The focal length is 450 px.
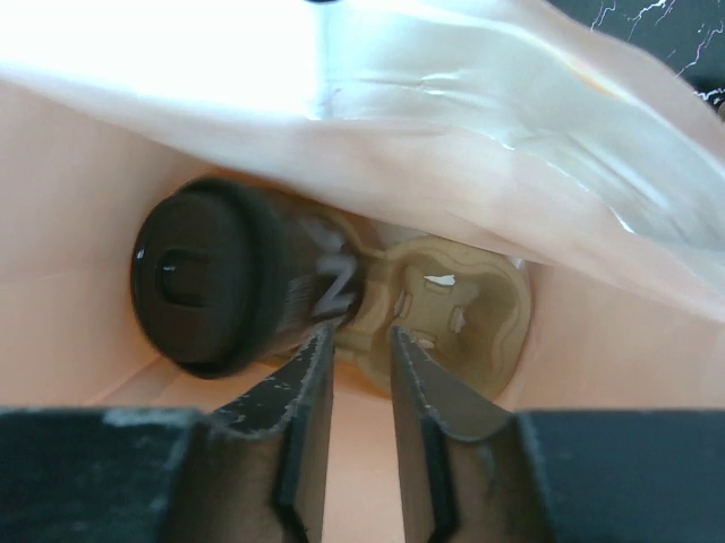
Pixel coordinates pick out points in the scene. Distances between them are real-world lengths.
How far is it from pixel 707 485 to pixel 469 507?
0.03m

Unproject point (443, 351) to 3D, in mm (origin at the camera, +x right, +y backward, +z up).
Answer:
(56, -327, -55)

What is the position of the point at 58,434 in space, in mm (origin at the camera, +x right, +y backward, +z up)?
(-23, -33, -12)

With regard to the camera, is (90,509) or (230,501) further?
(230,501)

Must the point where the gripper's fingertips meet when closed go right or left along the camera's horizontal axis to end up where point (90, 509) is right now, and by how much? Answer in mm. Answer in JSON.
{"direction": "left", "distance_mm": 17}

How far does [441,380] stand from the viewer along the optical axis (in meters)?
0.10

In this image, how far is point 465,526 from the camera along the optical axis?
0.06 metres

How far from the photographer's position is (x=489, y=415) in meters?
0.07

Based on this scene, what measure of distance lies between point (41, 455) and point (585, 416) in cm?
4.0

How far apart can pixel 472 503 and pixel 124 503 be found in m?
0.04

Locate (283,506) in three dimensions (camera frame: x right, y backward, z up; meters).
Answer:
(-0.013, -0.069, -0.036)

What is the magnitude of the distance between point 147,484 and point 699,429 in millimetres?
43

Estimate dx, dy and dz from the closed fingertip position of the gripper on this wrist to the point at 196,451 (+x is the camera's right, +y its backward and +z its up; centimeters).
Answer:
(-1.4, 10.8, 0.3)

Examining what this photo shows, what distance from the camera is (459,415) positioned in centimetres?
7.5

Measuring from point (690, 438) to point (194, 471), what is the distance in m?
0.04

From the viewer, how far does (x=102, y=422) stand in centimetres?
3.4

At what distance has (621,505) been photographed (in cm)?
3.0

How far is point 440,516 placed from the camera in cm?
6.6

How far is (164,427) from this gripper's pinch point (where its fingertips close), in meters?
0.11

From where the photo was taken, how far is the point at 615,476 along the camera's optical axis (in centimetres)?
3.1

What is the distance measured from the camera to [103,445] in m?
0.03
